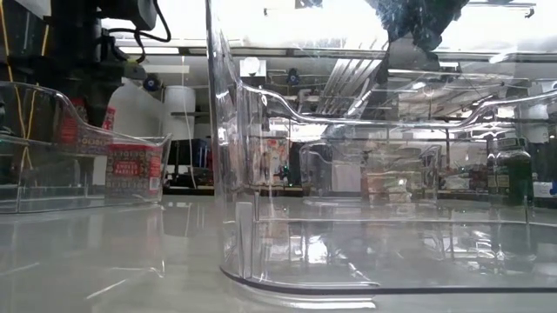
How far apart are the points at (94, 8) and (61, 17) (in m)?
0.042
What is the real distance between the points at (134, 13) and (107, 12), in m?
0.038
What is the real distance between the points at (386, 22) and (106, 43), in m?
0.444
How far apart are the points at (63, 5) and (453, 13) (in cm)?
52.9
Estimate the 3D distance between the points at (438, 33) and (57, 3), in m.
0.522
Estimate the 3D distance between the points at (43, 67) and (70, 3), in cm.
9.9
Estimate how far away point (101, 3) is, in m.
0.371
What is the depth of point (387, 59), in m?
0.435
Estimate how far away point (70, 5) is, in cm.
36.9
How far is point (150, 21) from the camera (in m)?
0.396
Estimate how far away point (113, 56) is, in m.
0.435
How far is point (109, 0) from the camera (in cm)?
36.8
